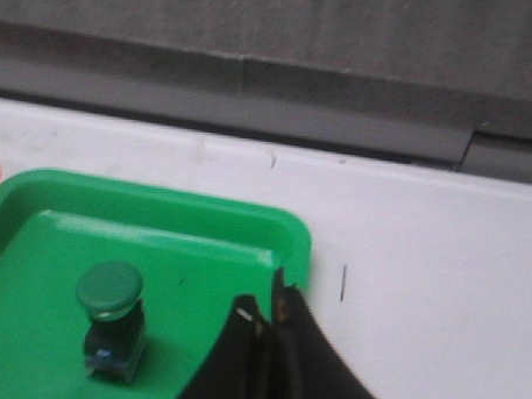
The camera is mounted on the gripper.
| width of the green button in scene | 4 centimeters |
